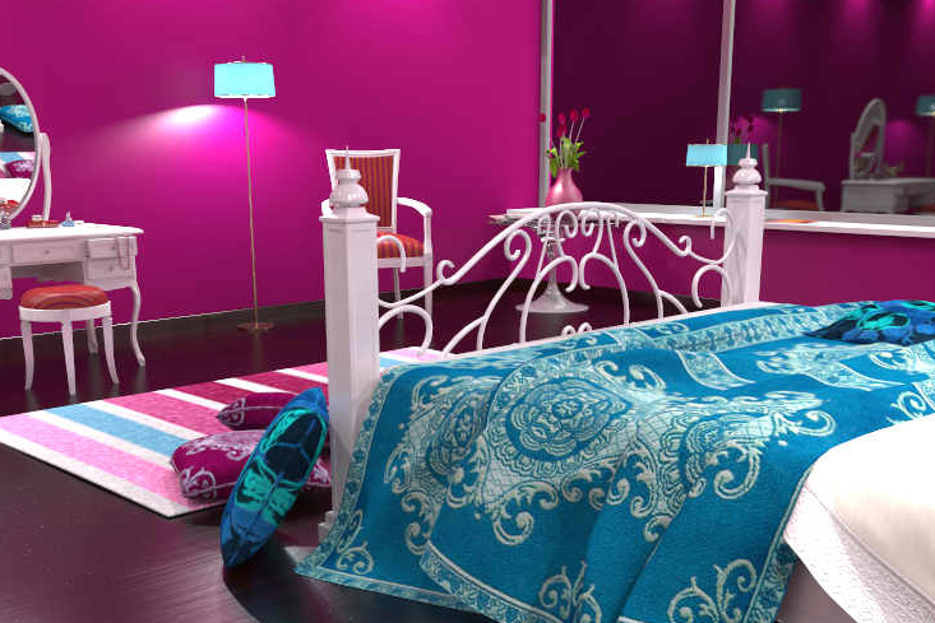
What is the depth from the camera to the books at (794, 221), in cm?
613.9
